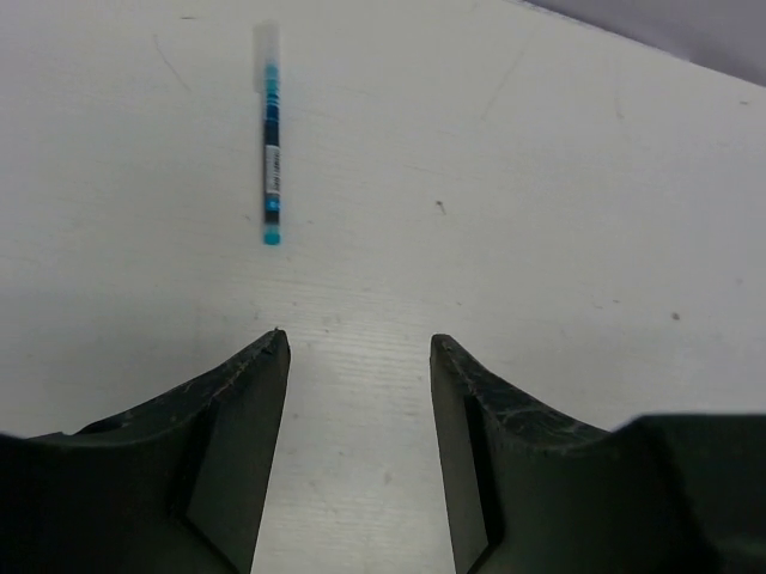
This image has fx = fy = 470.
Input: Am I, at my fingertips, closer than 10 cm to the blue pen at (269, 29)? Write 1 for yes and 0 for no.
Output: 0
